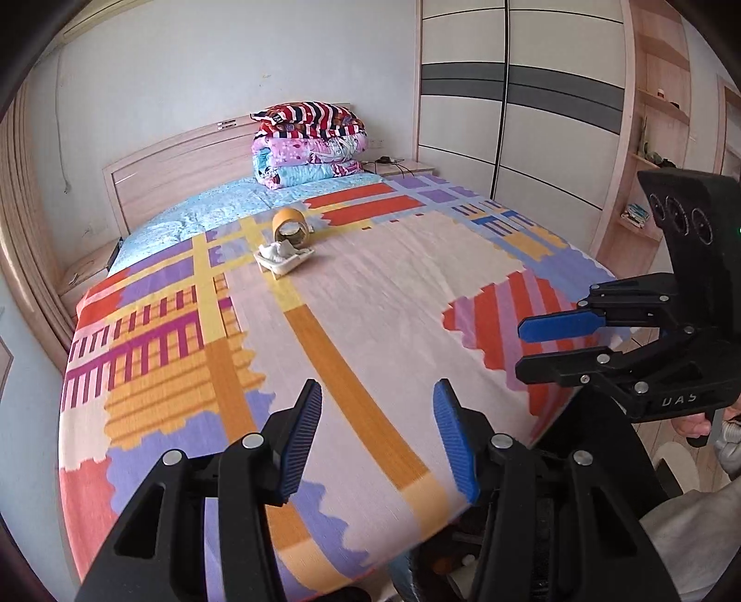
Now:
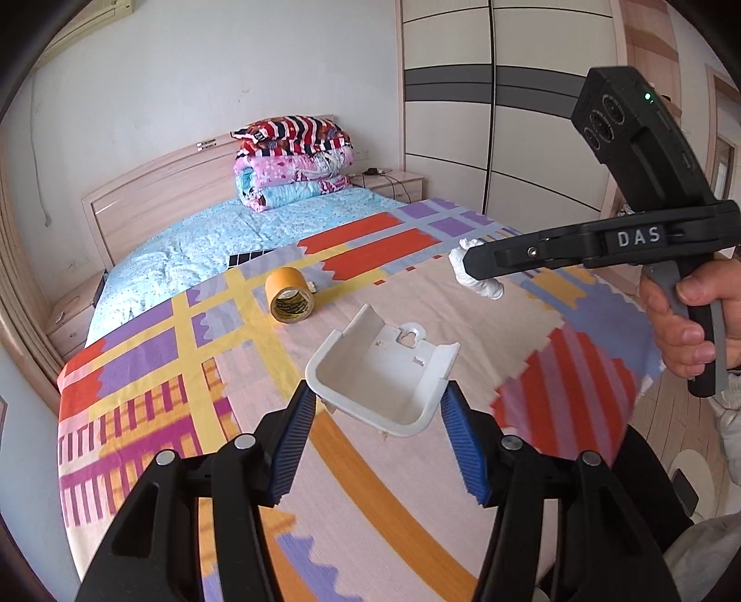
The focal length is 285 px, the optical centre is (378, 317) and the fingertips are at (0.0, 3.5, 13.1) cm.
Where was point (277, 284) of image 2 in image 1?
[281, 217]
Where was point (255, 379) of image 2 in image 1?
[254, 285]
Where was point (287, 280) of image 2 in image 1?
[290, 214]
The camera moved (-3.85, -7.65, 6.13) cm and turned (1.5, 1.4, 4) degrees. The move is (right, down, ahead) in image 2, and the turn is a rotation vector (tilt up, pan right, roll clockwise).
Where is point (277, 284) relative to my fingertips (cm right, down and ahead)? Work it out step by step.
In image 1: (281, 217)
Lens distortion: too large to triangulate
Depth ≈ 27.4 cm
Right of the camera ≈ -10.2 cm
Down from the camera ≈ -3.3 cm
Offset = (right, down, depth) − fingertips = (-10.2, -3.3, 27.4) − (0.0, 3.5, 13.1) = (-10.2, -6.8, 14.3) cm
Would closing now pinch that exact spot? no
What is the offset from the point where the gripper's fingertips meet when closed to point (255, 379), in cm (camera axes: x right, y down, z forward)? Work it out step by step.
In image 1: (254, 285)
Lens distortion: too large to triangulate
Depth ≈ 24.1 cm
Right of the camera ≈ -11.3 cm
Down from the camera ≈ 5.8 cm
Offset = (right, down, depth) − fingertips = (-11.3, 5.8, 24.1) − (0.0, 3.5, 13.1) = (-11.3, 2.3, 11.0) cm
Would closing now pinch that exact spot? no
